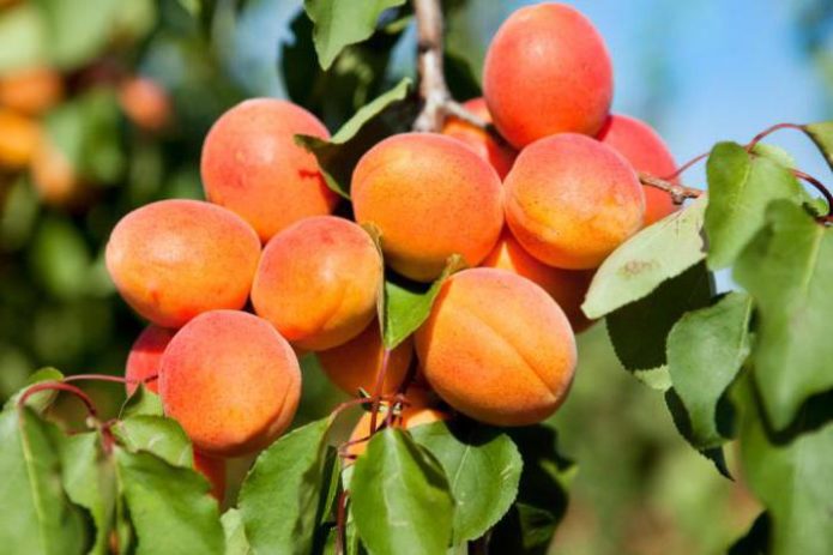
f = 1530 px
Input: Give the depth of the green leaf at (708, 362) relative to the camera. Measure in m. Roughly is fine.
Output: 0.43 m
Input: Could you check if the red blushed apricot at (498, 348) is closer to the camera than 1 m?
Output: Yes
